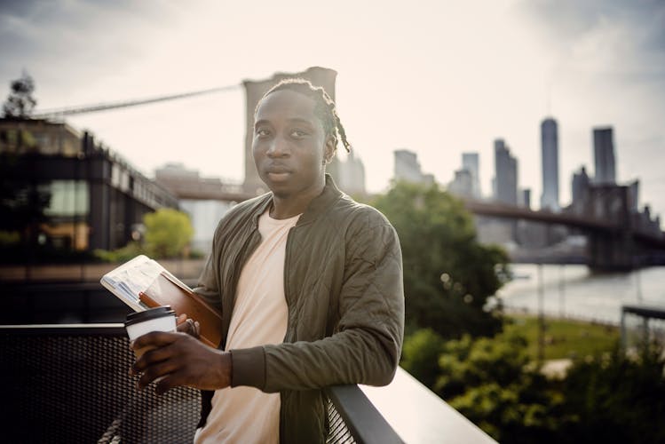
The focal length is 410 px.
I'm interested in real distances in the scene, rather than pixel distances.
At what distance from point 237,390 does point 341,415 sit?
583 millimetres

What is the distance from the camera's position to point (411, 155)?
11.4m

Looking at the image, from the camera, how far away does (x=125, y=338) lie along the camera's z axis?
181 cm

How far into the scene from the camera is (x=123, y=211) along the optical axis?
25.8 metres

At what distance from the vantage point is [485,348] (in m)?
9.54

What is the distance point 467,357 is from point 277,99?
10061 mm

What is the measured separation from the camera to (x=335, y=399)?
1.06 metres

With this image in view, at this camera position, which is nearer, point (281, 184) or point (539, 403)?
point (281, 184)

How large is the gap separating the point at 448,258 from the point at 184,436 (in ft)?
58.2

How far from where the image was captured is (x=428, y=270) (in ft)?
59.2

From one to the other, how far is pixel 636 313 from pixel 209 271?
36.4 feet

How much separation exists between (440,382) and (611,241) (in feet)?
218

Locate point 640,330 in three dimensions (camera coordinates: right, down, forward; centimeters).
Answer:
(743, 262, 981)

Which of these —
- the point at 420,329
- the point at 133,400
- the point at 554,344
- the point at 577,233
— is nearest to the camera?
the point at 133,400

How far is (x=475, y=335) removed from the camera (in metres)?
17.6

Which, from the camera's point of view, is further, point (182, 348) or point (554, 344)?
point (554, 344)

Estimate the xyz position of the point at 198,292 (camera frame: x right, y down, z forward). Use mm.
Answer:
(-578, 304, 1750)

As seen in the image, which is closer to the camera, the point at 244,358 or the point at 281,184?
the point at 244,358

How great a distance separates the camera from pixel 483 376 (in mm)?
8809

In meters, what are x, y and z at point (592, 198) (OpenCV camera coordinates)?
(47.32, -4.30, 73.99)

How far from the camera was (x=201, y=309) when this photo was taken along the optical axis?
156 cm

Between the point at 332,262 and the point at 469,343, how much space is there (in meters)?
10.9

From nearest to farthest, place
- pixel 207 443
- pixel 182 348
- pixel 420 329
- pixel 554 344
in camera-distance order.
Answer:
pixel 182 348, pixel 207 443, pixel 420 329, pixel 554 344
